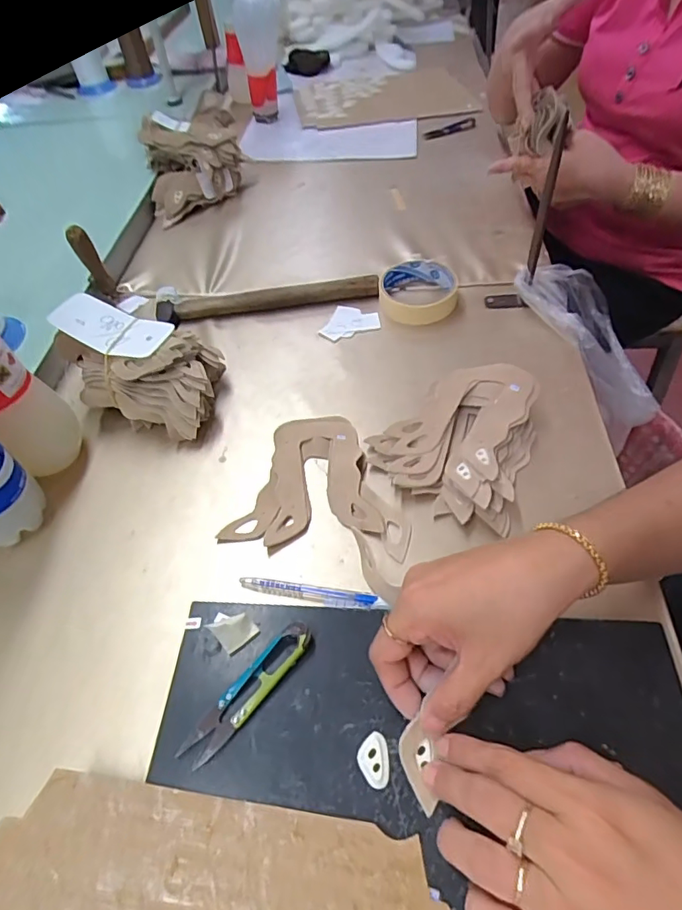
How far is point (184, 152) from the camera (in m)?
0.685
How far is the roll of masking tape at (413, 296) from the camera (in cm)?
57.0
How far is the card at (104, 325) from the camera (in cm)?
45.5
